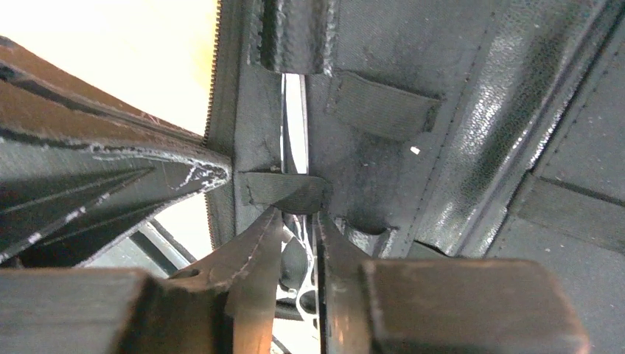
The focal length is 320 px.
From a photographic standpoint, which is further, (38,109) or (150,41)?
(150,41)

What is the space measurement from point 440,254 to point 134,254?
214mm

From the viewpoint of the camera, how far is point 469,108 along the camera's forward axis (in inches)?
4.61

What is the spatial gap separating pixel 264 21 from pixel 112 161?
69mm

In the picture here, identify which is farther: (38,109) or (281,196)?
(281,196)

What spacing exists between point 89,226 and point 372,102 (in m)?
0.113

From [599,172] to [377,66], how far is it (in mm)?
93

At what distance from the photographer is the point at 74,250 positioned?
107 mm

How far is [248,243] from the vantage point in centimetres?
9.7

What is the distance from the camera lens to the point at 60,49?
0.166 m

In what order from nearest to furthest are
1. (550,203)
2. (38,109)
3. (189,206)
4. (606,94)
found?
(38,109) < (606,94) < (550,203) < (189,206)

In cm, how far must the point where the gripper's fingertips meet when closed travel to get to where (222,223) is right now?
4.5

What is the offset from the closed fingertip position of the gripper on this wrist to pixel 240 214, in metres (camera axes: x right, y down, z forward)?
(-0.029, 0.002, 0.013)

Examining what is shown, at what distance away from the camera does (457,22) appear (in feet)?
0.351

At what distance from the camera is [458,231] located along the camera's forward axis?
145mm

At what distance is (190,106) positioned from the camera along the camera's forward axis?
160 millimetres

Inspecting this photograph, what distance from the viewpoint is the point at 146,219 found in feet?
0.395

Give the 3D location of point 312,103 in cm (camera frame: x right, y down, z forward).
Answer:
(0.1, -2.9, 12.9)

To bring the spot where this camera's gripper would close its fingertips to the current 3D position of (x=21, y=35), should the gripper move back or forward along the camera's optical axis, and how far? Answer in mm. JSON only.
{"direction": "forward", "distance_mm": 20}

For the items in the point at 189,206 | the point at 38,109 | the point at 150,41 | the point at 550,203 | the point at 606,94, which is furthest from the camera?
the point at 189,206

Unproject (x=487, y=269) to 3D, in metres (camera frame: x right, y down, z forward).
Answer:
(0.019, 0.010, 0.033)

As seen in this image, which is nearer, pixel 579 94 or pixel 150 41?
pixel 579 94

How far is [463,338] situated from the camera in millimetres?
29

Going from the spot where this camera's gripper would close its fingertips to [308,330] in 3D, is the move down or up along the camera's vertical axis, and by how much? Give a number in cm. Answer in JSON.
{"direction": "down", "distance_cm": 8.9}

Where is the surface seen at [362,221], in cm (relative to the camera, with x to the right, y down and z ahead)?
(2.6, 2.2, 15.3)

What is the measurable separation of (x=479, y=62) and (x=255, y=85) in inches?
3.27

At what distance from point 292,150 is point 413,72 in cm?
5.6
